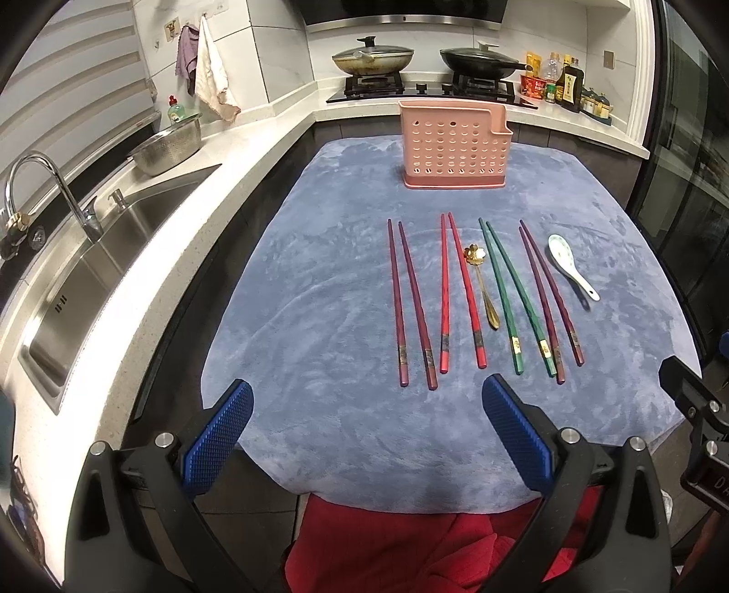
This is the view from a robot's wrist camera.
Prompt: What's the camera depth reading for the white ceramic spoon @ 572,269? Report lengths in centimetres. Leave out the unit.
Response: 28.9

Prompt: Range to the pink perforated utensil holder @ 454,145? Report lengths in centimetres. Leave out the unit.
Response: 37.7

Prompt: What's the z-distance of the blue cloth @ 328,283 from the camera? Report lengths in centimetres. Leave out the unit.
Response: 33.3

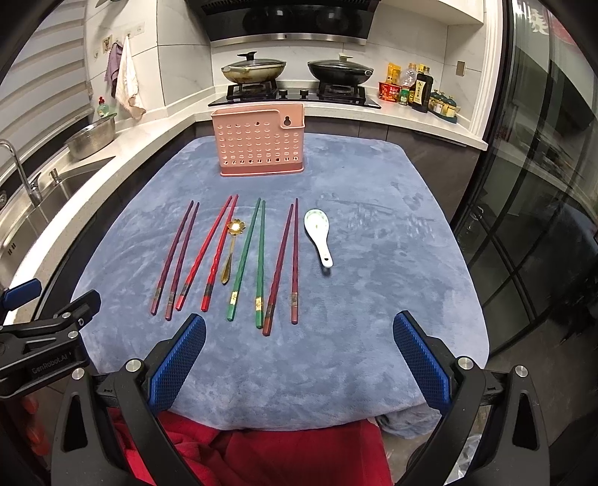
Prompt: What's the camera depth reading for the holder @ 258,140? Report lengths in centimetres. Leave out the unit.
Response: 42.0

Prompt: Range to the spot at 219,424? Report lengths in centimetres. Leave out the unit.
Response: 17.5

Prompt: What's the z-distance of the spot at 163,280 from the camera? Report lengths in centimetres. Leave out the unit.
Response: 29.1

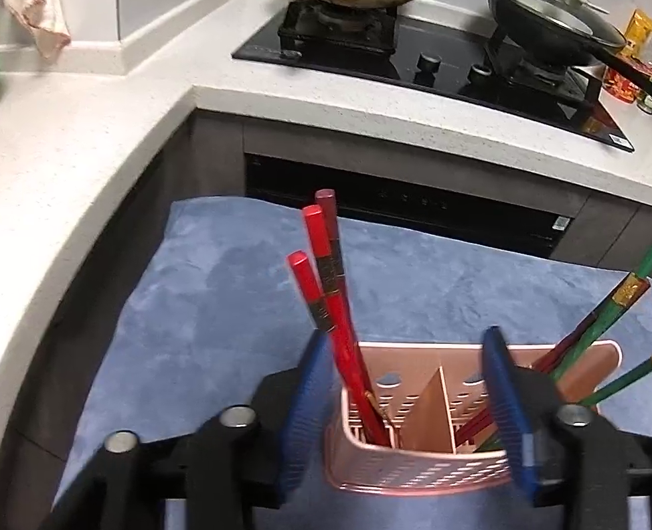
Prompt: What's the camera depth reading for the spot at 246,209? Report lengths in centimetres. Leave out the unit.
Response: 47.5

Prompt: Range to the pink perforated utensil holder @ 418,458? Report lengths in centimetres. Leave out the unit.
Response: 19.1

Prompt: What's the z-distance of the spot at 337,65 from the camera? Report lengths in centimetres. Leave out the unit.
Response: 62.5

